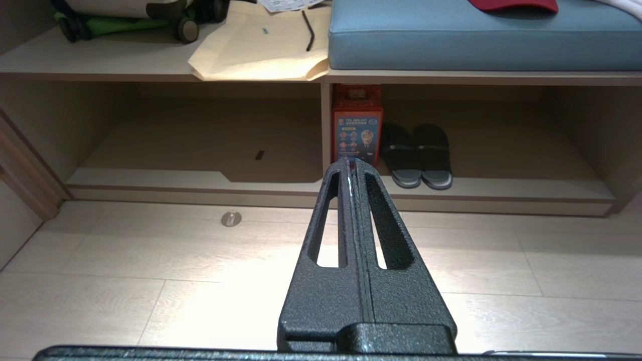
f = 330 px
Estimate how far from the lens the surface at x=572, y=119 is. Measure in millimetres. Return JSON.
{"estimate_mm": 1055}
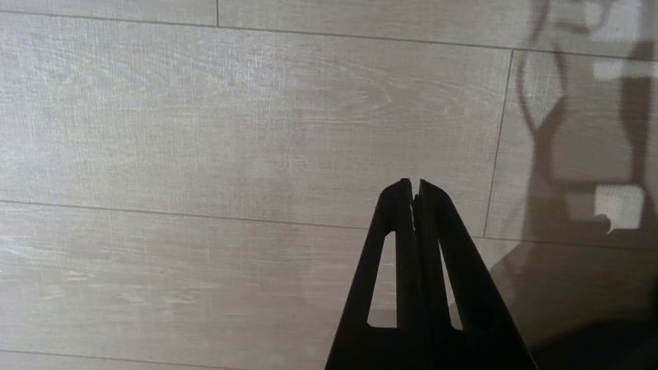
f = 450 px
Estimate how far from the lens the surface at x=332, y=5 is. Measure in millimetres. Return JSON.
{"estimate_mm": 439}
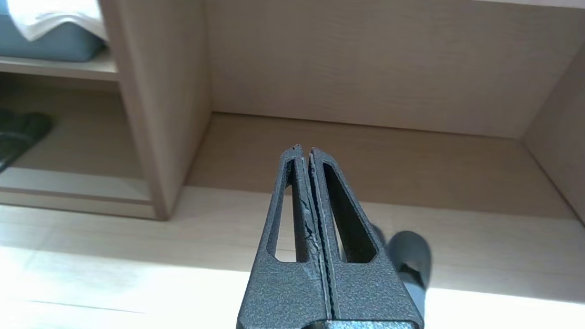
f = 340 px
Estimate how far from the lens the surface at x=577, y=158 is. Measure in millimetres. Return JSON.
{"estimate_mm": 1035}
